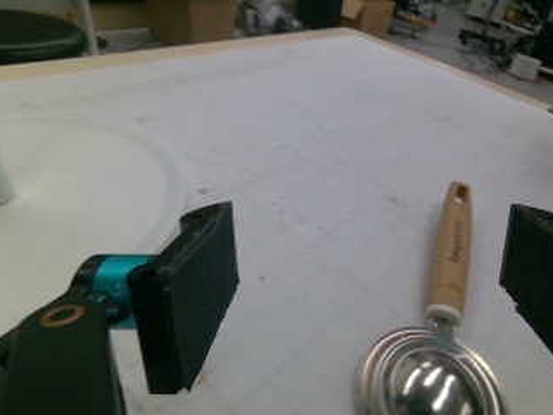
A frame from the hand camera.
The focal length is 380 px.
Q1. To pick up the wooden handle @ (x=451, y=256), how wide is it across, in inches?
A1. 0.9

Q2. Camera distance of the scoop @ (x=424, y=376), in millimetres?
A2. 189

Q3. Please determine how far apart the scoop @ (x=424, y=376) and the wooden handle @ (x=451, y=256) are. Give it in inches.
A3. 2.9

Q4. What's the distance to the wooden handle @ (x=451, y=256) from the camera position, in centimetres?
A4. 23.0

